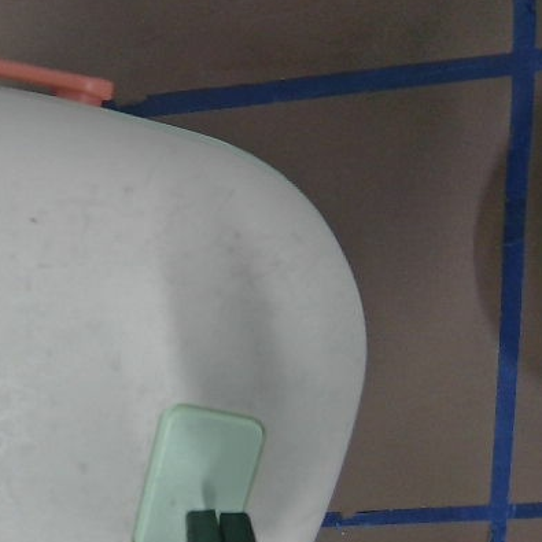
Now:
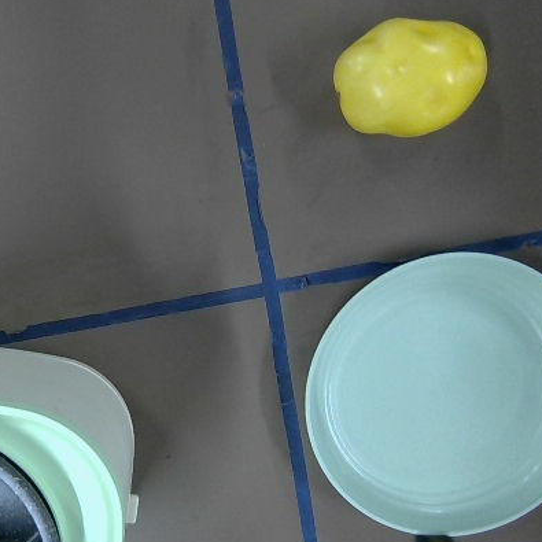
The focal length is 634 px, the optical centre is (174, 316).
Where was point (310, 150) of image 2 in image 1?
out of view
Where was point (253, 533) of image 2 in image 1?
[426, 421]
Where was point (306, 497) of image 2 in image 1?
[511, 380]
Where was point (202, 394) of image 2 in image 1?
[390, 220]
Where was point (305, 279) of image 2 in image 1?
out of view
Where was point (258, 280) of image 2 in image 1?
[507, 48]
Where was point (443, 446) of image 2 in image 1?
out of view
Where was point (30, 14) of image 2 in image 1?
out of view
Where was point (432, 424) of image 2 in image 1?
out of view
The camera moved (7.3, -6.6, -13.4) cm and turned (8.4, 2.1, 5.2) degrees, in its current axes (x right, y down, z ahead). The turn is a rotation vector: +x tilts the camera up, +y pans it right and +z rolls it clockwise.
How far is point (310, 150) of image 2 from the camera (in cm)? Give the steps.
Same point in image 1: out of view, so can't triangulate
Depth by eye ≈ 42.9 cm
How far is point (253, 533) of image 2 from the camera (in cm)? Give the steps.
Same point in image 1: (426, 421)
Lens distortion: small
With the camera's turn undone = (426, 421) rotated by (-8.4, -2.1, -5.2) degrees = (420, 494)
Parallax in x = 420 − 253 = 167 px
Pixels from centre = 420 − 174 = 246 px
Depth = (focal length × move right − pixels from centre × move ahead) ÷ parallax = (634 × 7.3 − 246 × (-13.4)) ÷ 167 = (4628.2 − (-3296.4)) ÷ 167 = 7924.6 ÷ 167 = 47.5 cm
